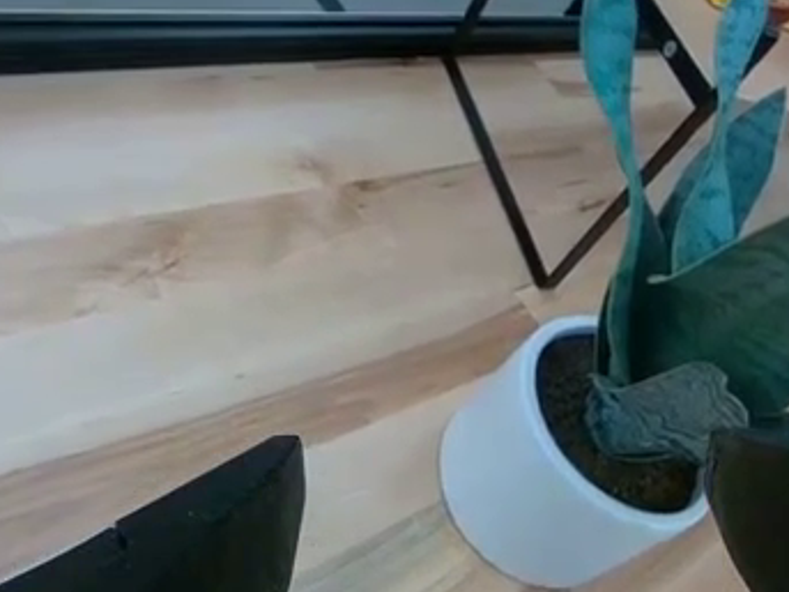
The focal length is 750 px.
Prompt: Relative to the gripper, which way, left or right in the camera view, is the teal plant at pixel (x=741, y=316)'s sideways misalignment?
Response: Right.

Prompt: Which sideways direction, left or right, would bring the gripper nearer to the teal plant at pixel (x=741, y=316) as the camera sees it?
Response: Right.

